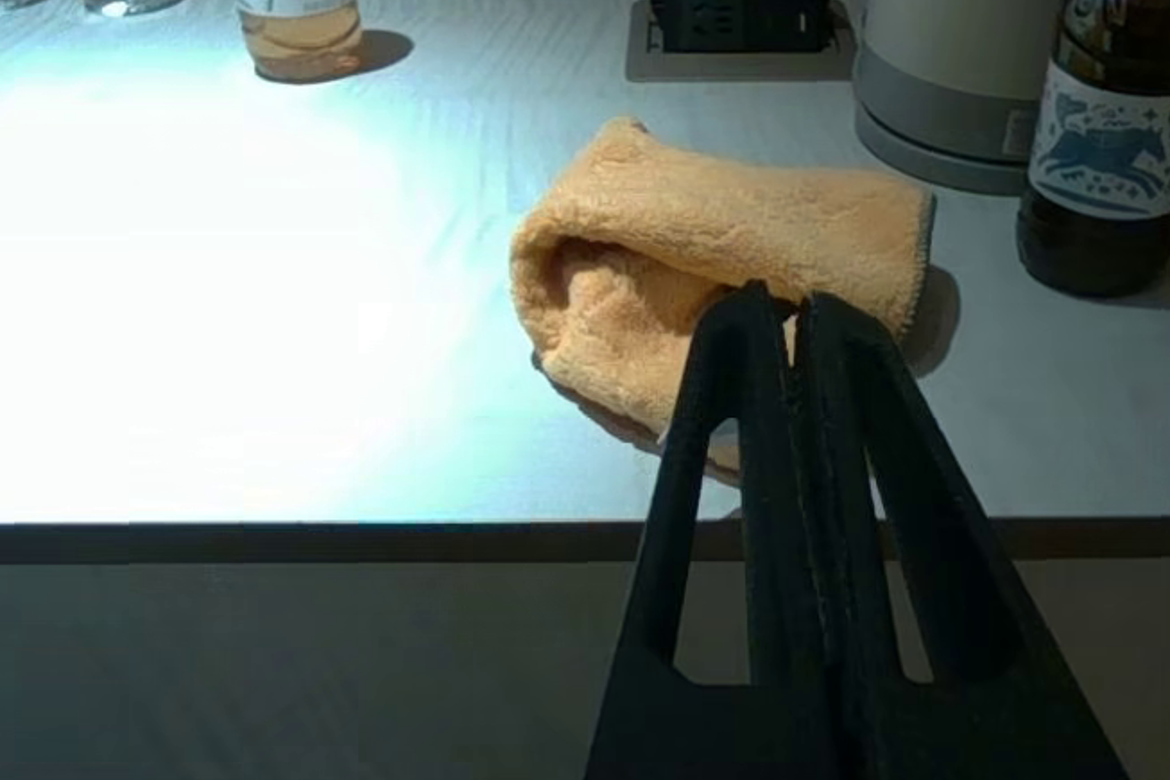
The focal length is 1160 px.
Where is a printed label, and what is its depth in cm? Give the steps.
Location: (1111, 156)
Edge pixels: (1113, 218), (1128, 95)
Span in the image = √((1128 - 1113)² + (218 - 95)²) = 124 px
Actual span ≈ 4.8 cm
Distance = focal length · actual span / span in the image = 1160 · 4.8 / 124 = 44.9 cm
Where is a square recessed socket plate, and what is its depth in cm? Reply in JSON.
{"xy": [651, 67], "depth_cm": 67.2}
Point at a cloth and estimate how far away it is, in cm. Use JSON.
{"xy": [667, 225], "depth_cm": 42.2}
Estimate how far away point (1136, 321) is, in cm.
46.8
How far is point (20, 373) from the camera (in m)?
0.439
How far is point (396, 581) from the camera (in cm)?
39.3
